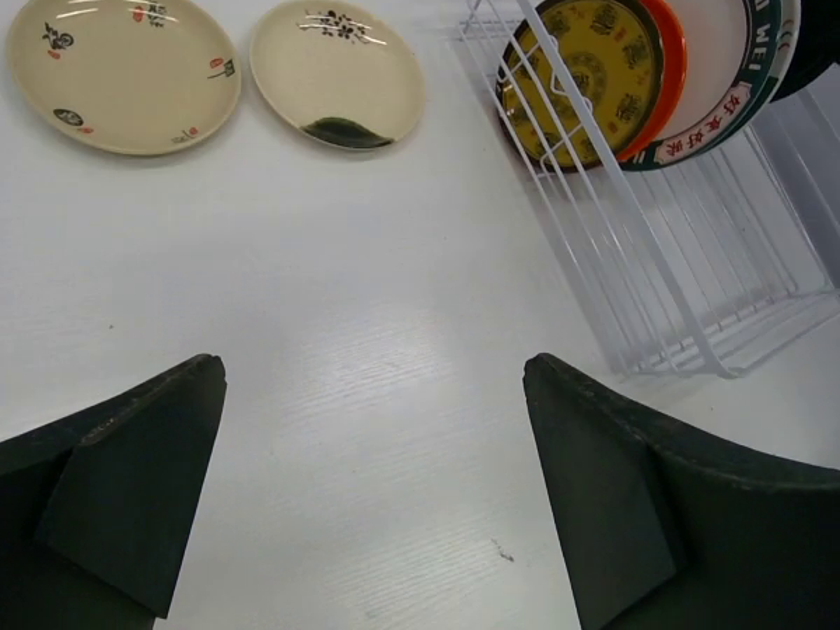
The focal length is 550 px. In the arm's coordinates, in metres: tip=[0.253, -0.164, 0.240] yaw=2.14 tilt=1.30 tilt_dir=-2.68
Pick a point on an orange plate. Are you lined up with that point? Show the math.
Orange plate: pixel (667, 21)
Where the gripper would land if lowered vertically: (260, 458)
Gap right in the image ≈ 0.258 m
Gap up in the image ≈ 0.317 m
Image right, in the arm's axes = (cos(yaw), sin(yaw)) = (cos(2.14), sin(2.14)) = (-0.539, 0.842)
Image up, in the arm's axes = (-sin(yaw), cos(yaw)) = (-0.842, -0.539)
Move = gap right * image right + gap up * image up = 0.258 * (-0.539, 0.842) + 0.317 * (-0.842, -0.539) = (-0.406, 0.046) m
Target = tip + move = (0.253, -0.164) + (-0.406, 0.046) = (-0.153, -0.118) m
Distance to move = sqrt((-0.406)^2 + 0.046^2) = 0.409 m
Lined up (within 0.02 m)? 0.409 >= 0.02, so no
